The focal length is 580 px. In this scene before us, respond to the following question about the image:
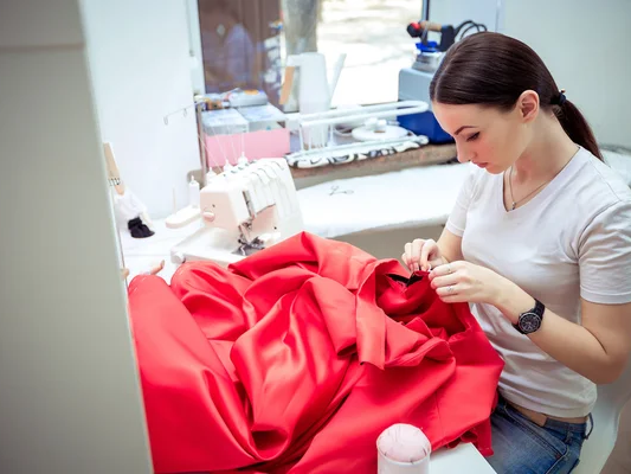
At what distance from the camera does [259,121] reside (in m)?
2.47

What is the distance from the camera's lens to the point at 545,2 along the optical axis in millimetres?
2792

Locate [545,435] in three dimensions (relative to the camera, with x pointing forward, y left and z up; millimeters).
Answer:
(1228, -481, -415)

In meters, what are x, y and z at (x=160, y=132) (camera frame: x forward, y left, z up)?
(2.22, 0.59, 0.40)

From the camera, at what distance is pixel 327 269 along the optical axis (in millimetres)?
1260

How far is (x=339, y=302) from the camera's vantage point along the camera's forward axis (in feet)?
3.59

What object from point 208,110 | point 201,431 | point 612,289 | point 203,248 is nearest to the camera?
point 201,431

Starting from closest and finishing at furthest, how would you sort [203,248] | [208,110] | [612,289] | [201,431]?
[201,431] < [612,289] < [203,248] < [208,110]

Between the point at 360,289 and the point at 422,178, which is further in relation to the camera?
the point at 422,178

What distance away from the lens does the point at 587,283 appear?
113 centimetres

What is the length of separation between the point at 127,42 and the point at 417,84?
1405 millimetres

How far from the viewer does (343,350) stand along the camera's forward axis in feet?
3.40

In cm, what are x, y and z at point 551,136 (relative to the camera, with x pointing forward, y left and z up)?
(124, -50, 21)

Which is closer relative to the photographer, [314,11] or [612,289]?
[612,289]

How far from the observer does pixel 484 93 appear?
3.78 ft

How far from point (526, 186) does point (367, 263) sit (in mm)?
397

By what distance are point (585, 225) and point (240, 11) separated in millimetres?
2103

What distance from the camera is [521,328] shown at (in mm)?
1127

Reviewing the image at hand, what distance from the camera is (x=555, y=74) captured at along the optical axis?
2865 mm

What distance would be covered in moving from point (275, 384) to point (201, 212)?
2.69ft

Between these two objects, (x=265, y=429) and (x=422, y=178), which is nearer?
(x=265, y=429)

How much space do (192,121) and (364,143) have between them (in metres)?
0.84

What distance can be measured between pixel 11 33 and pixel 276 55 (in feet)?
8.88
